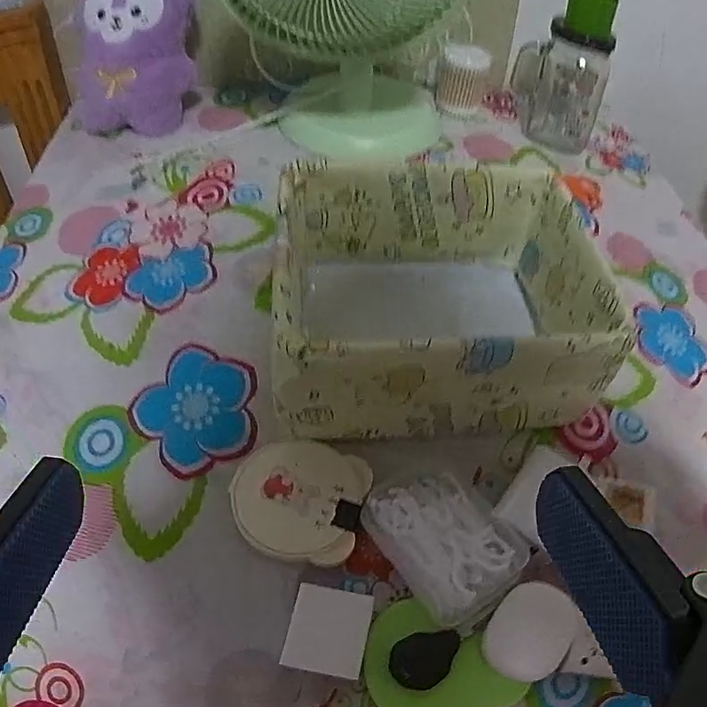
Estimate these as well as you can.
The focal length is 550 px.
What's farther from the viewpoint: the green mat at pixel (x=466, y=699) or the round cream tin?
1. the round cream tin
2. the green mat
1. the round cream tin
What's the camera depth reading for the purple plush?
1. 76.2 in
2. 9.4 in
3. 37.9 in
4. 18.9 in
4. 18.9 in
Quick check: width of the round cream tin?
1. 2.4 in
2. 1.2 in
1. 2.4 in
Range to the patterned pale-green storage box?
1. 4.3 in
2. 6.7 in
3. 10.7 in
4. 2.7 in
3. 10.7 in
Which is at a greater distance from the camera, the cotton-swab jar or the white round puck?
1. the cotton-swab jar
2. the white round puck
1. the cotton-swab jar
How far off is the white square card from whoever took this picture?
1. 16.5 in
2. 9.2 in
2. 9.2 in
